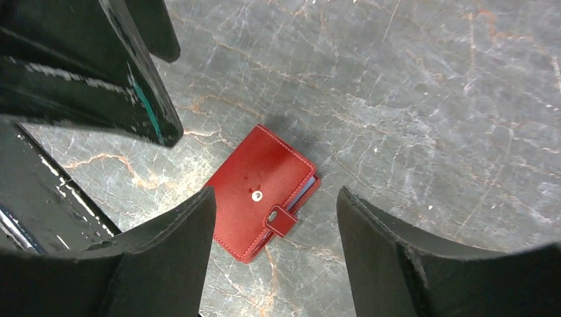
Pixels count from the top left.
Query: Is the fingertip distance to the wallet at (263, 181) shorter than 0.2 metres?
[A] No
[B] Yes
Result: B
